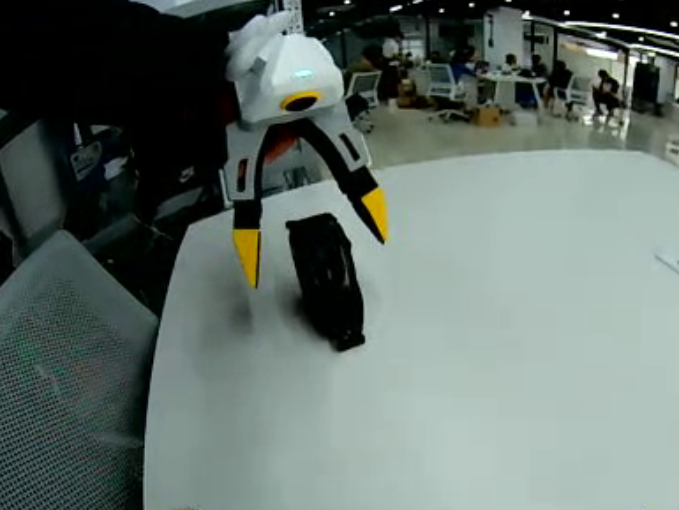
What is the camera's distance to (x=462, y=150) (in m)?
3.38

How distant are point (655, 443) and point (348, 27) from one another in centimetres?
617.8

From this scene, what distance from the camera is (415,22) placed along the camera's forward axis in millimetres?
5045

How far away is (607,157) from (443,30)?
5.63 metres

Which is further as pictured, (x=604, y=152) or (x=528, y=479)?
(x=604, y=152)

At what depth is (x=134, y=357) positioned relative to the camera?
0.34 meters

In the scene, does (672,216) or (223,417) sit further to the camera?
(672,216)

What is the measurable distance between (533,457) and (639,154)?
1018 millimetres

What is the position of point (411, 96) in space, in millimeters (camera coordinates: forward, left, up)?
(4879, -895, 2270)

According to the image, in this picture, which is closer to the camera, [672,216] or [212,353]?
[212,353]

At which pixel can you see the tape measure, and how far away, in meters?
(323, 277), 0.290 meters

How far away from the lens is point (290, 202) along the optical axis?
23.92 inches

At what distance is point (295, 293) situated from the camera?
375mm

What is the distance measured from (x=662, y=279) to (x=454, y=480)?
1.111ft

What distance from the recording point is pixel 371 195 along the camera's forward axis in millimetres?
317

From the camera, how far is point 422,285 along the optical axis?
35.1 cm

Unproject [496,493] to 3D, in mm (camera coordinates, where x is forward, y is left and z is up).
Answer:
(166, -86, -134)

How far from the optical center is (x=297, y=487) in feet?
0.64
